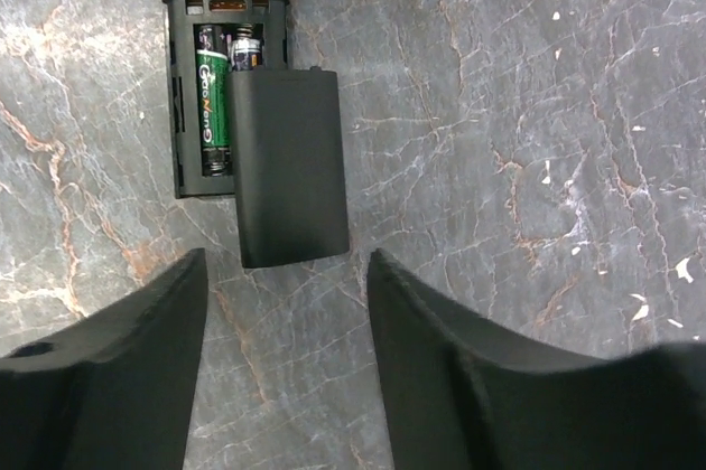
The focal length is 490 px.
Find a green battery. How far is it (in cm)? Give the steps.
Pixel: (213, 49)
Opposite edges: (212, 25), (214, 175)
Apparent size = √((214 - 212)² + (175 - 25)²) = 150 px
Actual size ≈ 4.5 cm
Distance from the camera = focal length · actual size / apparent size = 490 · 4.5 / 150 = 14.7 cm
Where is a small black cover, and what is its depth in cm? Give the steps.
Pixel: (282, 101)
Opposite edges: (280, 70), (296, 261)
Apparent size = √((296 - 280)² + (261 - 70)²) = 192 px
Actual size ≈ 6.0 cm
Distance from the camera = focal length · actual size / apparent size = 490 · 6.0 / 192 = 15.3 cm
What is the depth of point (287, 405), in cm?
17.7
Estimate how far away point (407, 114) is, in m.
0.172
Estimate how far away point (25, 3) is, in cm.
14.9
